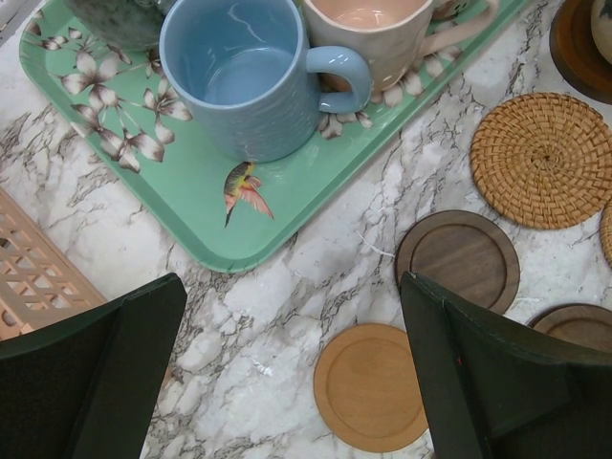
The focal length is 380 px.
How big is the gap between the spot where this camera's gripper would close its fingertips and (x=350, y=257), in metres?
0.147

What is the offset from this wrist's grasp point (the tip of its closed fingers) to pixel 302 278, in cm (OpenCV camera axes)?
(0.2, 1.6, 14.3)

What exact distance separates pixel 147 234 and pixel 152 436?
0.520 ft

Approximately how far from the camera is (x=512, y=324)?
0.091 m

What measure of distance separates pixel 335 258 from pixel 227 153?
4.72 inches

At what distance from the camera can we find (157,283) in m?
0.128

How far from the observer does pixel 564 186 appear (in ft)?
0.911

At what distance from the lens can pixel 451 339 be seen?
0.099 m

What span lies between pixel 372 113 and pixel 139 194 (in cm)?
19.7

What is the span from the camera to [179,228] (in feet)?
0.974

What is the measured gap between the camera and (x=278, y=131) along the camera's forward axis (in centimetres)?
26.1

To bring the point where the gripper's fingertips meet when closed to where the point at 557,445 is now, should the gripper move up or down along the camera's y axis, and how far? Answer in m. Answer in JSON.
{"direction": "down", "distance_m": 0.017}

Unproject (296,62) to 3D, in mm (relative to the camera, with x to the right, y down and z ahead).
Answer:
(-7, -102, 222)

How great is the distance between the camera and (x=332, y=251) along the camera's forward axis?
0.962 ft

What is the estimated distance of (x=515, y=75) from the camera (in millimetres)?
298

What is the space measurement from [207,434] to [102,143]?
0.822 ft

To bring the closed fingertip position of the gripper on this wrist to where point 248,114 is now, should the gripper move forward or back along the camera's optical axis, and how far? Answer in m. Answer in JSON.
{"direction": "forward", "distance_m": 0.082}

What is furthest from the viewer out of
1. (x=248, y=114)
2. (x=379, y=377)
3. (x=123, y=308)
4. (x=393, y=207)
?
(x=393, y=207)

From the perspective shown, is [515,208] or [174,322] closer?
[174,322]

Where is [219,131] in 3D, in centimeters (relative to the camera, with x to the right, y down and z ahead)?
(-6.1, -7.0, 25.5)

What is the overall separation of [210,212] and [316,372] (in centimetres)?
14.9

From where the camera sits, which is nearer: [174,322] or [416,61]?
[174,322]

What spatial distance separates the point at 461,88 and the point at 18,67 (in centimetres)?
40.0

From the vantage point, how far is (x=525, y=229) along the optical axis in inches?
11.02

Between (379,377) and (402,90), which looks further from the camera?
(402,90)

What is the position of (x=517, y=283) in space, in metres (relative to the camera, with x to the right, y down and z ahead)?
(0.151, 0.035, 0.270)

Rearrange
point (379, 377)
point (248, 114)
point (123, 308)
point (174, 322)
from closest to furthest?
1. point (123, 308)
2. point (174, 322)
3. point (248, 114)
4. point (379, 377)
